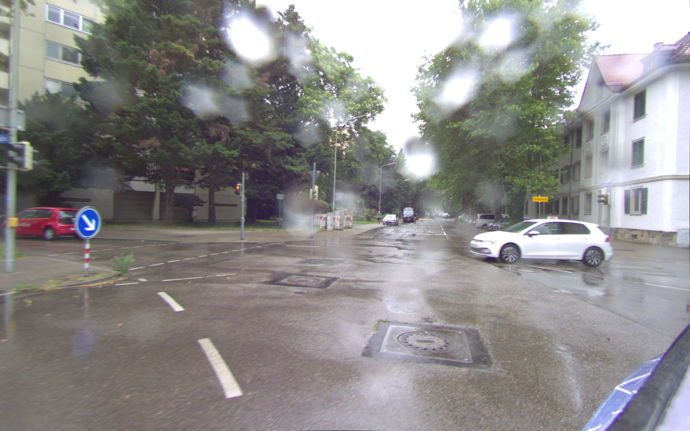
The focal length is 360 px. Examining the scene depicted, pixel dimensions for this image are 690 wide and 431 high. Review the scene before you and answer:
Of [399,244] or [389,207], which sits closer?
[399,244]

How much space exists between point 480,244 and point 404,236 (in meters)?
12.2

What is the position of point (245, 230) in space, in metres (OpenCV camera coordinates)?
(-6.30, 1.18, 23.62)

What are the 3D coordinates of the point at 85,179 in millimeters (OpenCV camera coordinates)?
(-17183, -2060, 24039)

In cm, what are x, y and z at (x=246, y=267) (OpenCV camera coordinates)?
(-256, 145, 967)

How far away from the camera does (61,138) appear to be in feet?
78.9

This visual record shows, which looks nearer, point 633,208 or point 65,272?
point 65,272

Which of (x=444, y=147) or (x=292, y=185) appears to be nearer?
(x=292, y=185)

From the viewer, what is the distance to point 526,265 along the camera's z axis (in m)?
11.1

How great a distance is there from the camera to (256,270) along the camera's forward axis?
8.87 m

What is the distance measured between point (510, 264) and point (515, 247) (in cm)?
70

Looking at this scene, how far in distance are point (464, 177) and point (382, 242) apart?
99.7ft

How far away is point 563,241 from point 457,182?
35230 millimetres

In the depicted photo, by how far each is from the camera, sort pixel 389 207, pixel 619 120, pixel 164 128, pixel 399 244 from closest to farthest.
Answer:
pixel 399 244 < pixel 164 128 < pixel 619 120 < pixel 389 207

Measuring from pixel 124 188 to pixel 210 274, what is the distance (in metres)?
24.0

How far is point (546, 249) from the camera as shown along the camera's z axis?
37.2ft

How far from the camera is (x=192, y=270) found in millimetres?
8913

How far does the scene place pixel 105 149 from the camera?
24.2 metres

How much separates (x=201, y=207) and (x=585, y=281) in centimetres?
3382

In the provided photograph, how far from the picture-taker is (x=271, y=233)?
22.6 meters

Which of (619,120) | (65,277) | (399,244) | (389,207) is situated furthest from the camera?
(389,207)

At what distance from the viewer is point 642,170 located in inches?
888

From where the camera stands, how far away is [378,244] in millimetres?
17707
